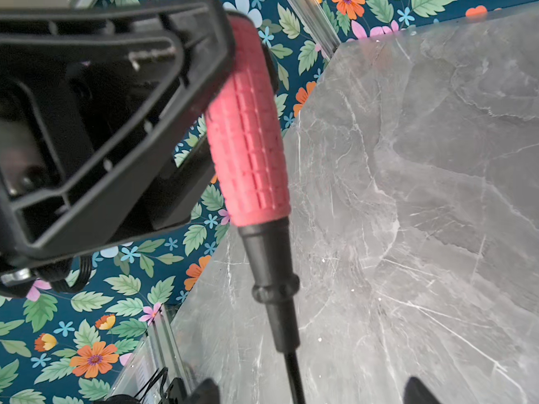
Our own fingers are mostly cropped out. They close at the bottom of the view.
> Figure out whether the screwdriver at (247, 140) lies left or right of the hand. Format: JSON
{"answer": "left"}
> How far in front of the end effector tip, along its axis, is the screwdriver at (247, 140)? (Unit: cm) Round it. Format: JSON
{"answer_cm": 2}
